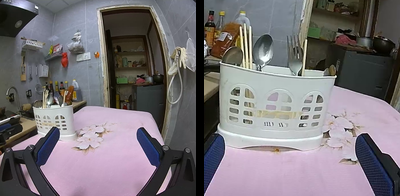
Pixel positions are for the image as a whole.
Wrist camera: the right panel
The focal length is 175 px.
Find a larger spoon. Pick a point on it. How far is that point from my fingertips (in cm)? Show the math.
Where the fingertips would meet: pixel (287, 133), depth ≈ 13.1 cm
Larger spoon: pixel (263, 51), depth ≈ 29.4 cm
Forward = object depth - fingertip depth = 29.4 - 13.1 = 16.3 cm
Right of the fingertips ≈ -4.2 cm
Down from the fingertips ≈ -9.7 cm
Total distance = sqrt(forward^2 + right^2 + down^2) = sqrt(16.3^2 + (-4.2)^2 + (-9.7)^2) = 19.4 cm
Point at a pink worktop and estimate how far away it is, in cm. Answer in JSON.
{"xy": [293, 194], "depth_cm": 18.9}
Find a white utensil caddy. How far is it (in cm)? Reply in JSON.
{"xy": [275, 106], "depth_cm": 25.0}
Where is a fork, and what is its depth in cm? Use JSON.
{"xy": [294, 54], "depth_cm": 30.7}
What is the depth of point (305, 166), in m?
0.24
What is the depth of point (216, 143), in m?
0.10
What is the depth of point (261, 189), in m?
0.19
